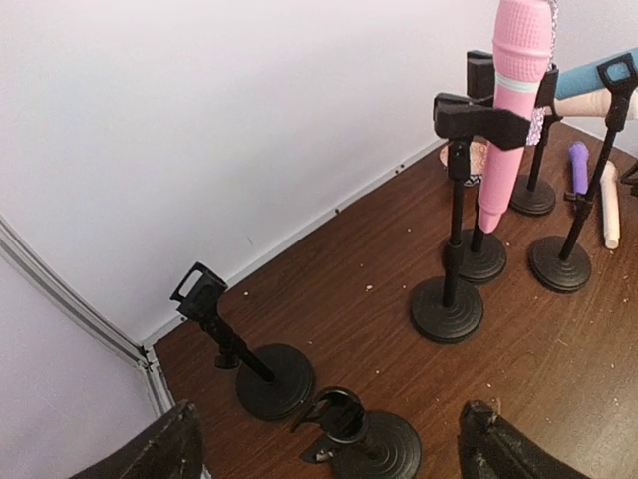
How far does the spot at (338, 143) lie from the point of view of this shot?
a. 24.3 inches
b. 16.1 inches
a.
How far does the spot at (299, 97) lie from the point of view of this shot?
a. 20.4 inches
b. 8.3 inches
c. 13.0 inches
a.
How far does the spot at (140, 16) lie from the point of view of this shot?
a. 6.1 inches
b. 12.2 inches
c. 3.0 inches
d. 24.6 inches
b.
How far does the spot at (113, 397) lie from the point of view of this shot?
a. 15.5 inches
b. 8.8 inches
a.
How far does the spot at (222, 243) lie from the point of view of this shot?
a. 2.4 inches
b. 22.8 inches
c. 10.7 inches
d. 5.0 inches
b.
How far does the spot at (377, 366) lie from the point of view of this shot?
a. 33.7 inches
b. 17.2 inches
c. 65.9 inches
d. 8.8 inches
b.
